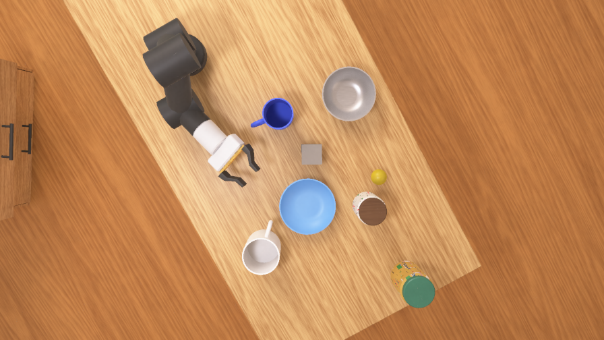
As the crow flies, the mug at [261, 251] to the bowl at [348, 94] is 0.459 m.
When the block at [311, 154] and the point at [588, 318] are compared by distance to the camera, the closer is the block at [311, 154].
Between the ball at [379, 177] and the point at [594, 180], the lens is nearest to the ball at [379, 177].
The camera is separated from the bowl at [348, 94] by 1.047 m.
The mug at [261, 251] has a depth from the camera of 1.074 m.
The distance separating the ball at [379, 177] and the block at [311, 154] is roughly 0.177 m.
